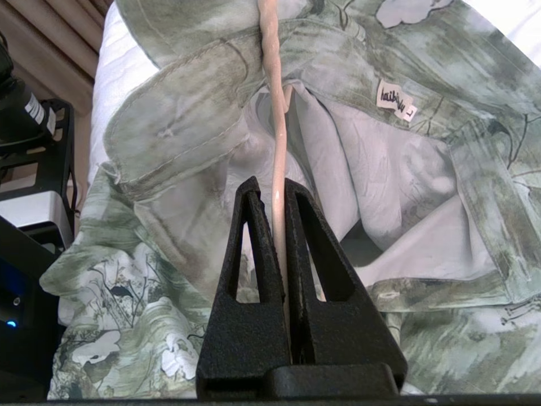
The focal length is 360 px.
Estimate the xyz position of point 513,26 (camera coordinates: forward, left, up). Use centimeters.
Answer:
(36.4, -23.4, 17.1)

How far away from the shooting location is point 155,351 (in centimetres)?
30.0

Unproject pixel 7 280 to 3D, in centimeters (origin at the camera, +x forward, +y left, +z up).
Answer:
(38.1, 29.4, -8.7)

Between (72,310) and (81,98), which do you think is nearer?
(72,310)

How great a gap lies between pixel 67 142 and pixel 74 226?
14.7 cm

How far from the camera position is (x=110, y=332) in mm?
360

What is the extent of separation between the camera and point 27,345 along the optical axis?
1.156 ft

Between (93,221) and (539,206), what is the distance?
0.400 metres

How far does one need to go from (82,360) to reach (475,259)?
0.345 m

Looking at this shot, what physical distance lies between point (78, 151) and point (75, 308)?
1.124ft

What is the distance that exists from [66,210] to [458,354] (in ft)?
1.658

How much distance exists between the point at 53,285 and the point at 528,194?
44.5cm

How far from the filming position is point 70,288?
0.382m

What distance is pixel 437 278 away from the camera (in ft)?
0.876

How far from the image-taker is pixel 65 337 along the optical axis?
368 mm

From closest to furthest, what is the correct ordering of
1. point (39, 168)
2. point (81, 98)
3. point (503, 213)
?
point (503, 213)
point (39, 168)
point (81, 98)

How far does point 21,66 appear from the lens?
1.324 m

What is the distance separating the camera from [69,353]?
34.0 cm

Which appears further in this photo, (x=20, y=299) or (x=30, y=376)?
(x=20, y=299)

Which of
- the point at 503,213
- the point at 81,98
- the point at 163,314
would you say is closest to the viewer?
the point at 503,213

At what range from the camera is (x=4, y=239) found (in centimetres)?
35.5

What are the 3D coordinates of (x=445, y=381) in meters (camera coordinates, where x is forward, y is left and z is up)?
(0.234, -0.110, -0.113)

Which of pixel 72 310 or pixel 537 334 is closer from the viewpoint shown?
pixel 537 334
